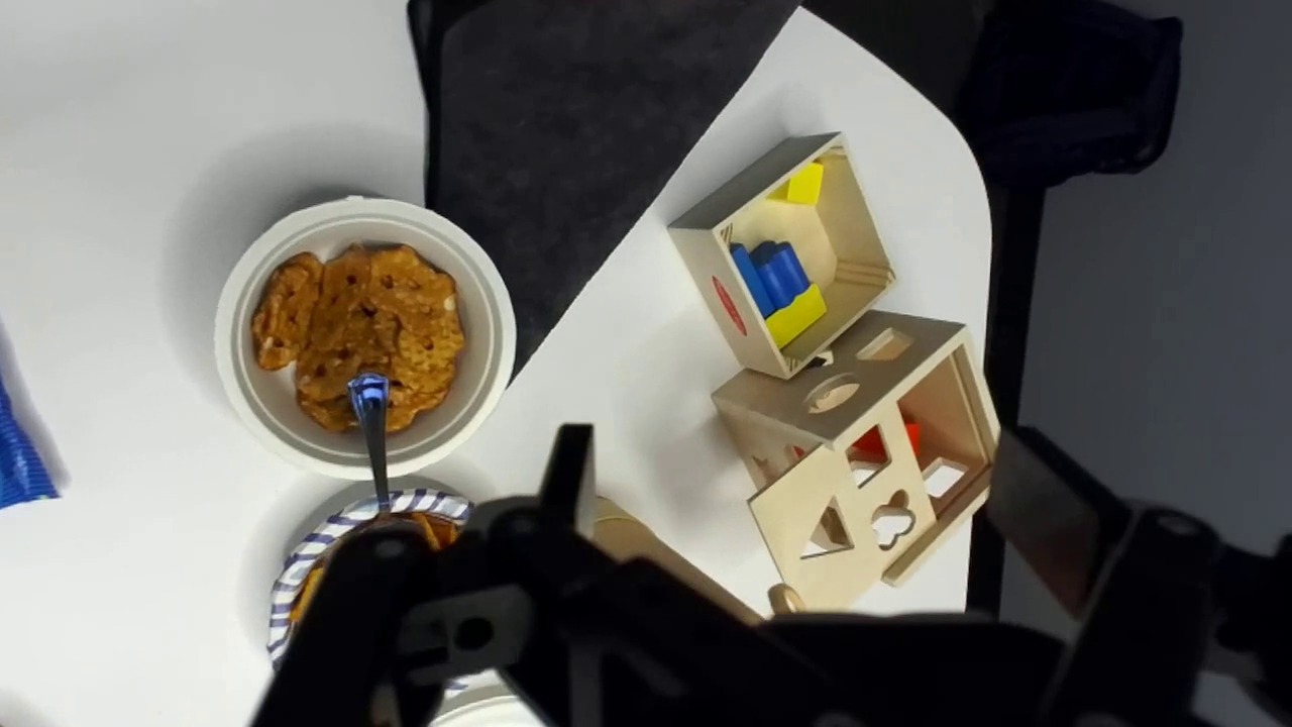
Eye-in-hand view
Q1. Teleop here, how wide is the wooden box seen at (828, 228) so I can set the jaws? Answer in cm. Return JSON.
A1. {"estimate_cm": 14.4}

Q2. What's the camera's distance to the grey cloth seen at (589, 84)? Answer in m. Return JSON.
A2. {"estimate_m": 0.487}

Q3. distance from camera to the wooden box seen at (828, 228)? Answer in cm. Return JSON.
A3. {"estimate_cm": 60.8}

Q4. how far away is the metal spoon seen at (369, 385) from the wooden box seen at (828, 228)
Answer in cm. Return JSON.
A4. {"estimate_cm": 38.8}

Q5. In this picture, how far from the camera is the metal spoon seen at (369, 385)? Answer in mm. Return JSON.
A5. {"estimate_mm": 378}

